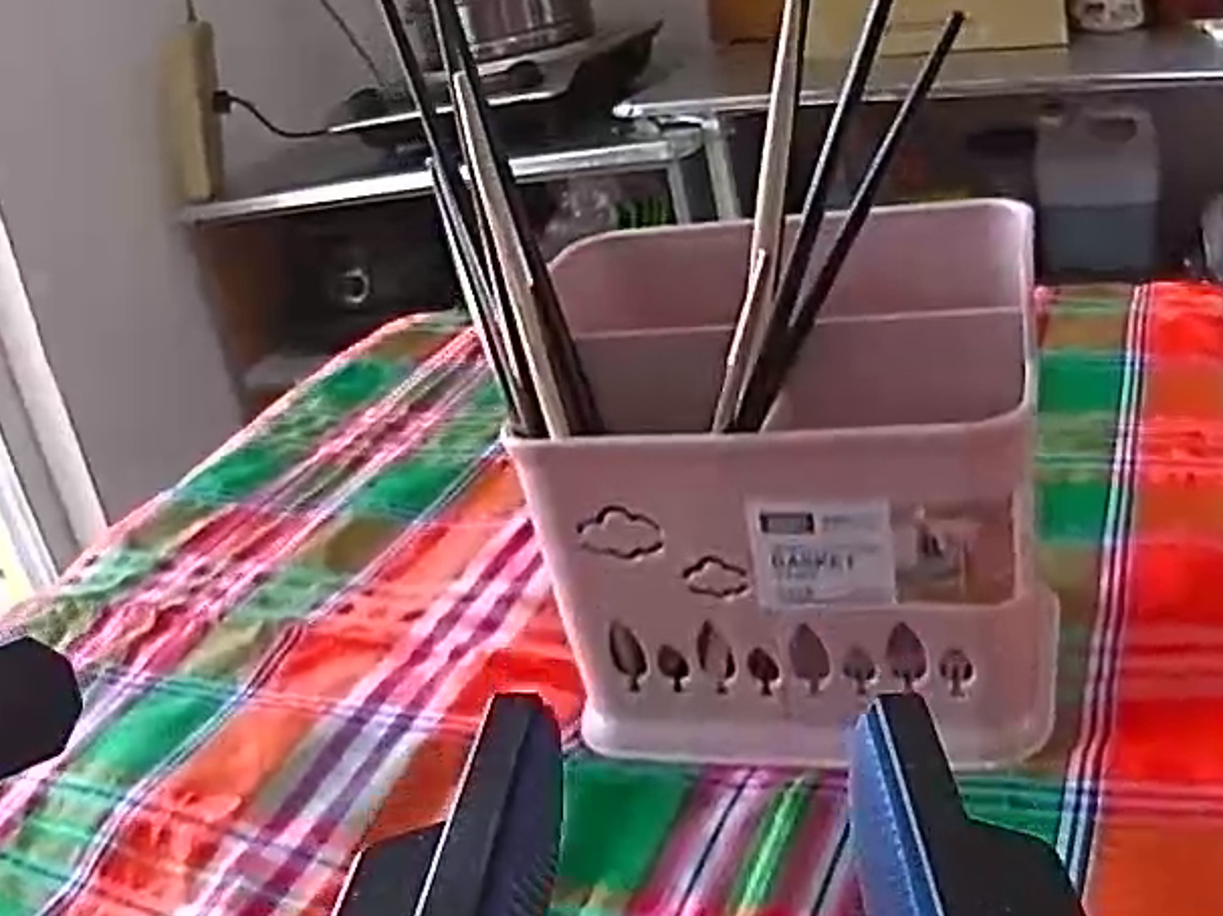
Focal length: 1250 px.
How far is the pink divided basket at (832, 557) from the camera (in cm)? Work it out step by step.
Actual size: about 13.9 cm
Opposite edges: (532, 514), (1033, 480)
Apparent size = sqrt((1033 - 532)^2 + (514 - 480)^2) = 502 px
Depth = focal length * actual size / apparent size = 1250 * 13.9 / 502 = 34.6 cm
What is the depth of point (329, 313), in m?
1.680
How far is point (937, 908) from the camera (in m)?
0.084
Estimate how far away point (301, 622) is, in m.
0.469
